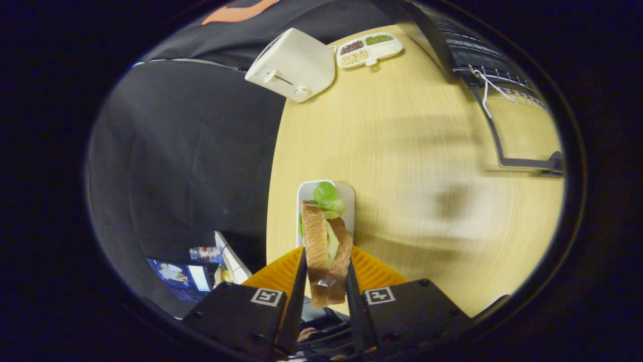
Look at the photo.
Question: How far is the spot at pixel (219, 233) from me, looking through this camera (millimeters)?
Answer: 747 millimeters

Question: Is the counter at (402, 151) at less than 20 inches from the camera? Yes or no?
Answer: Yes

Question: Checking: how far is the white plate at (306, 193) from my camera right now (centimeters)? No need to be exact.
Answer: 23 centimeters

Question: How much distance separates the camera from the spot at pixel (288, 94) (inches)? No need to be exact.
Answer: 11 inches

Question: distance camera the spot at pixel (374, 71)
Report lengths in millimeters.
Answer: 228 millimeters

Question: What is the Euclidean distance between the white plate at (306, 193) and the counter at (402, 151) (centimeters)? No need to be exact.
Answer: 15 centimeters

